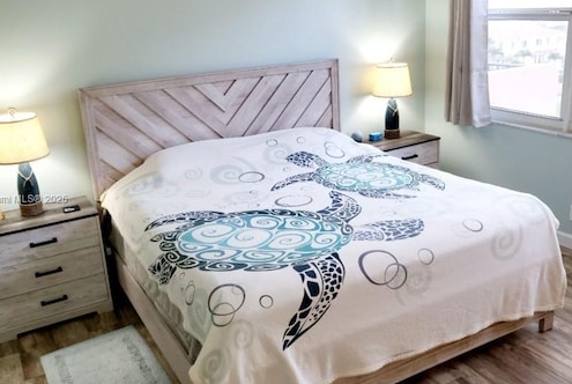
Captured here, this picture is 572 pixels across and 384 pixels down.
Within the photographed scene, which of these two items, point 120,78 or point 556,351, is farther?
point 120,78

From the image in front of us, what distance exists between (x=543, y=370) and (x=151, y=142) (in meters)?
2.47

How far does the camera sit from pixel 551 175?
3.69m

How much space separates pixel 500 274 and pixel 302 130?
5.83 feet

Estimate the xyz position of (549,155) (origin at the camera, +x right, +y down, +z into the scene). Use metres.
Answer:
(1.71, -0.24, 3.68)

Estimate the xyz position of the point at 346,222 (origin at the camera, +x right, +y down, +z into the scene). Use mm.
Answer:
(270, 138, 2545)

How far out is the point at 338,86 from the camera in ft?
13.5

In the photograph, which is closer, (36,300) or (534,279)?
(534,279)

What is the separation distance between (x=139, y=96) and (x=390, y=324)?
2.07 metres

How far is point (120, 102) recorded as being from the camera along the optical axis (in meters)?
3.36

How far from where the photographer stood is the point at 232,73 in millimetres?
3671

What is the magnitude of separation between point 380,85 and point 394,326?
7.79 feet

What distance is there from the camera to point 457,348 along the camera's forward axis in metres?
2.47

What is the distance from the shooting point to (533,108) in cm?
384

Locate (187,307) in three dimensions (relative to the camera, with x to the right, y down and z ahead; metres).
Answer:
(-0.37, 0.43, 2.11)

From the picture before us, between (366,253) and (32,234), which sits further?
(32,234)

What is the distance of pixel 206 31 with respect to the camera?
3.60 meters

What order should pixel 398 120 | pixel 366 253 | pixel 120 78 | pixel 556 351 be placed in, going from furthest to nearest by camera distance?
pixel 398 120 > pixel 120 78 > pixel 556 351 > pixel 366 253

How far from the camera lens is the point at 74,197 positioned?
11.2ft

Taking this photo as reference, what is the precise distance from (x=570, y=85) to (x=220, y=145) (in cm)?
218

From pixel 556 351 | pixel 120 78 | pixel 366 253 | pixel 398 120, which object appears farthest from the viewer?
pixel 398 120

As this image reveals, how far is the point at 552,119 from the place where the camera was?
12.1 ft

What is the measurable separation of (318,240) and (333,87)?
78.5 inches
